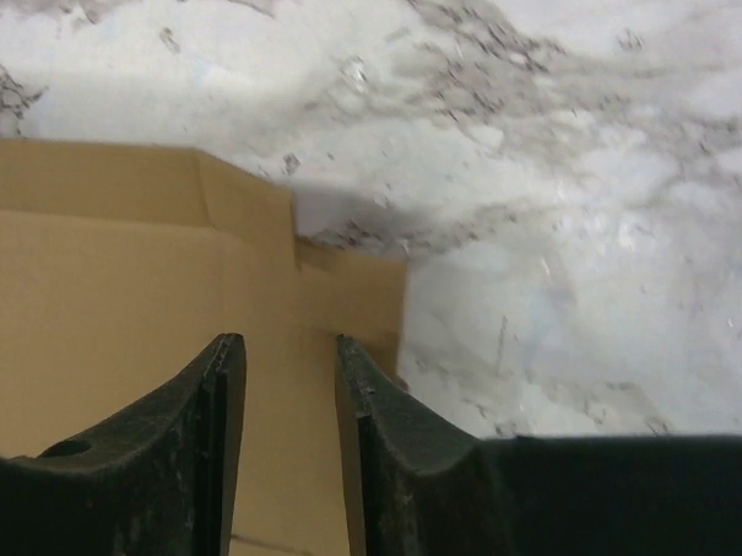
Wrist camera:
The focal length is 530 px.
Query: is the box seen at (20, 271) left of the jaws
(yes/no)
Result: Yes
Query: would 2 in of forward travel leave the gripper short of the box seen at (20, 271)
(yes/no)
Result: Yes
